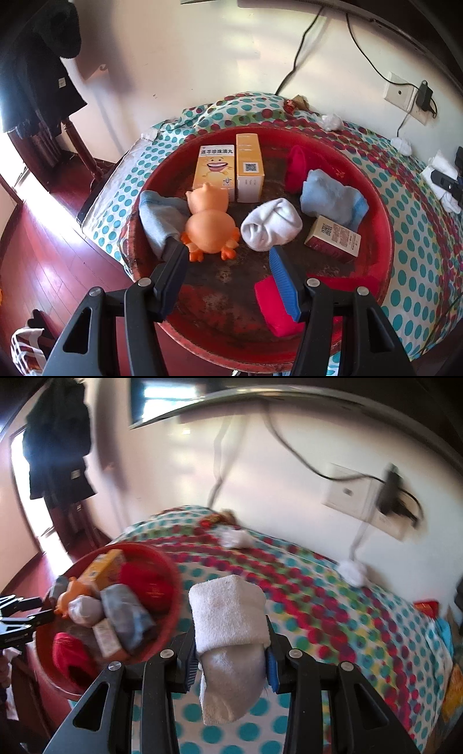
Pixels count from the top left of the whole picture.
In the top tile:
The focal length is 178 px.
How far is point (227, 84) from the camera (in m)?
0.445
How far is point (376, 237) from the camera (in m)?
0.174
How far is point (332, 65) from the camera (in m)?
0.285
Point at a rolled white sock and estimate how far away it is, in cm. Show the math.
Location: (271, 228)
Opposite edges: (243, 240), (297, 211)
Apparent span = sqrt((297 - 243)^2 + (240 - 211)^2) = 61 px
Real span ≈ 5.8 cm
Depth = focal length * real span / apparent span = 178 * 5.8 / 61 = 16.9 cm
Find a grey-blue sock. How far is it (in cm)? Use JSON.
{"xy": [162, 220], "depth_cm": 16.6}
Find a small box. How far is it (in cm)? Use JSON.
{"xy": [333, 238], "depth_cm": 16.4}
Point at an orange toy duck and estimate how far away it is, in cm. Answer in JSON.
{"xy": [209, 228], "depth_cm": 16.6}
